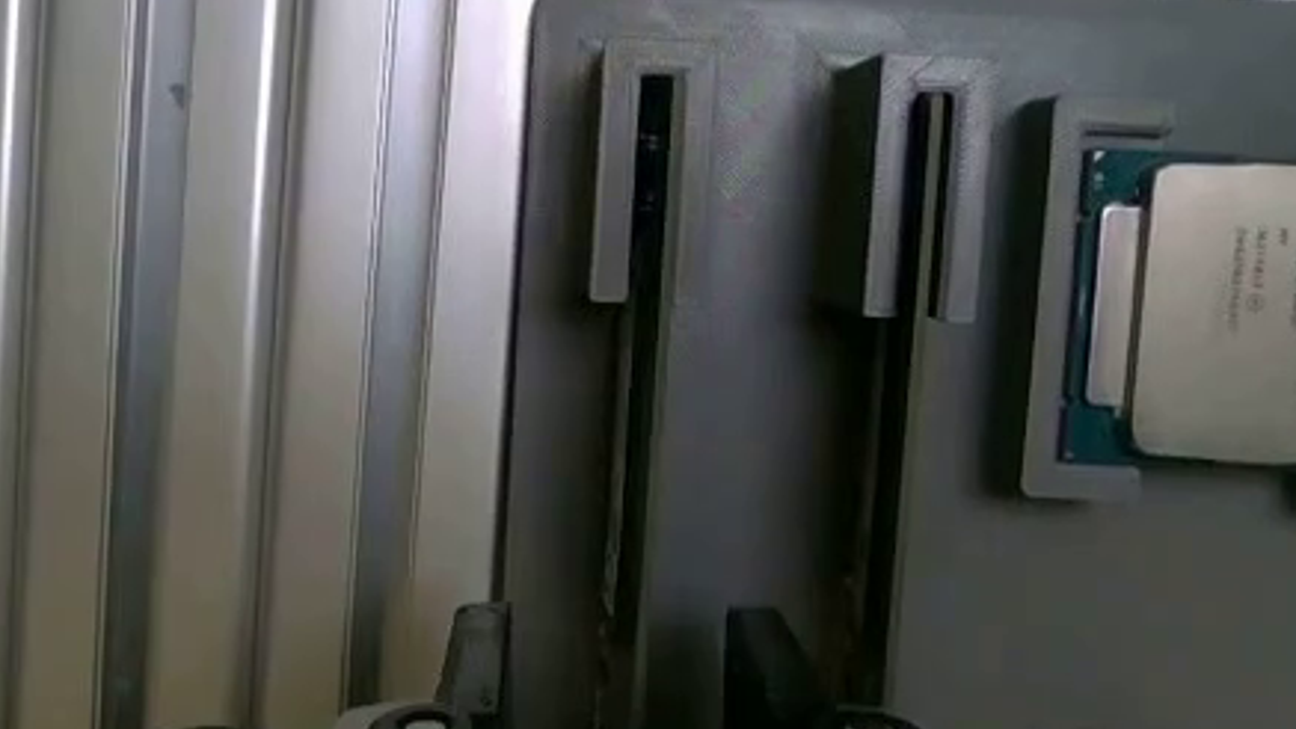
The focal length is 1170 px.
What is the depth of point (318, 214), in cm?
18.3
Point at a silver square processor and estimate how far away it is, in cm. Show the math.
Location: (1276, 271)
Endpoints: (1259, 464), (1283, 166)
Span in pixels = √((1283 - 1259)² + (464 - 166)²) = 299 px
True span ≈ 4.2 cm
Depth = focal length × true span / span in pixels = 1170 × 4.2 / 299 = 16.4 cm
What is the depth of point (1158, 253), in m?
0.161
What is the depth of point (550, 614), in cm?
18.2
